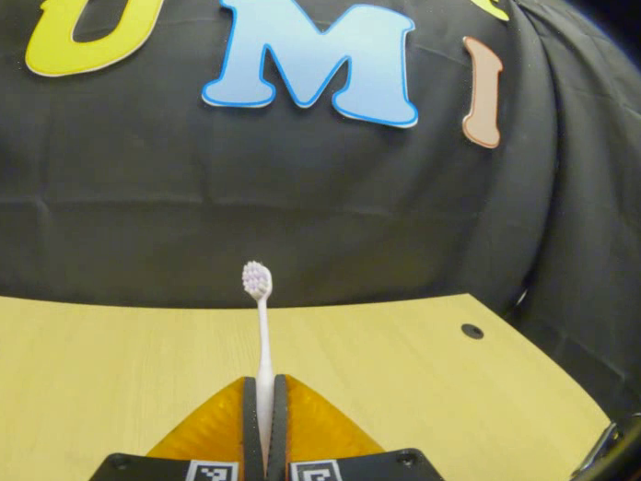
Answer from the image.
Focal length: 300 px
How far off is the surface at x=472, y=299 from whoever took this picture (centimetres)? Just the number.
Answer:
83
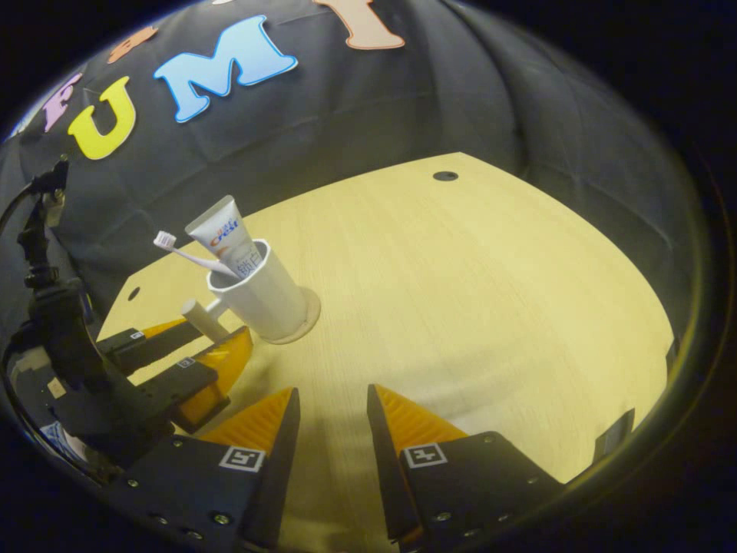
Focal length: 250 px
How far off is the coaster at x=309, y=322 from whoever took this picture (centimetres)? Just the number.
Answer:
29
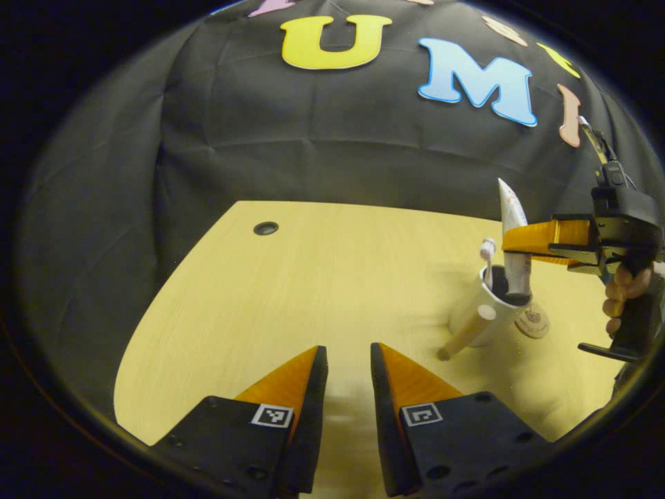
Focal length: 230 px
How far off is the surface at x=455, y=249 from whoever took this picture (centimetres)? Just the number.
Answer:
52
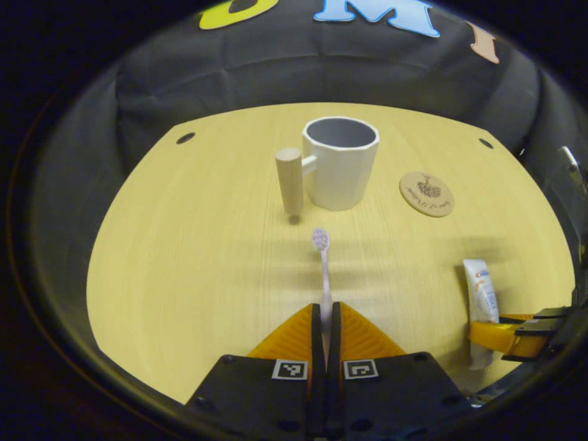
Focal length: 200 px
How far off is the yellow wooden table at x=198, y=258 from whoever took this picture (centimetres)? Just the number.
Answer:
23
